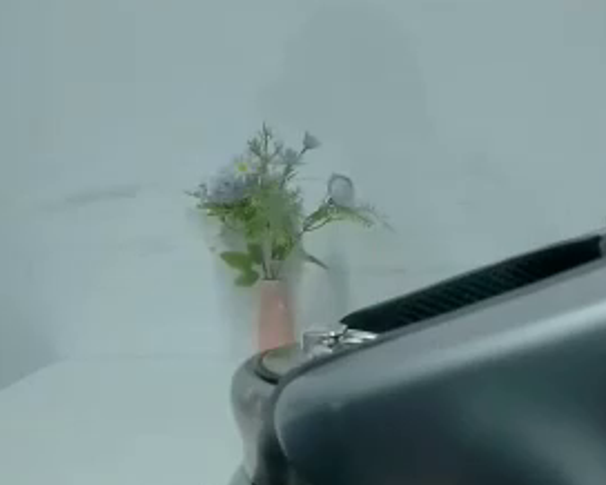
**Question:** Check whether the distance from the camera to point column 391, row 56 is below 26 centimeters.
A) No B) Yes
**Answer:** A

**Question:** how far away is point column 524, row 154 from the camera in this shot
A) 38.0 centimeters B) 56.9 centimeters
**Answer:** B

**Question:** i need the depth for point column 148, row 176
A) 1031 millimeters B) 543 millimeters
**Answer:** B

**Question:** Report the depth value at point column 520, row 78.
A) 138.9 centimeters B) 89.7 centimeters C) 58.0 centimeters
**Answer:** C

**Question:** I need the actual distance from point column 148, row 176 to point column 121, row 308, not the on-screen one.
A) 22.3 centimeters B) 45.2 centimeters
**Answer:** A

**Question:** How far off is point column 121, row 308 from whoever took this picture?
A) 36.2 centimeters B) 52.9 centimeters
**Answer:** B

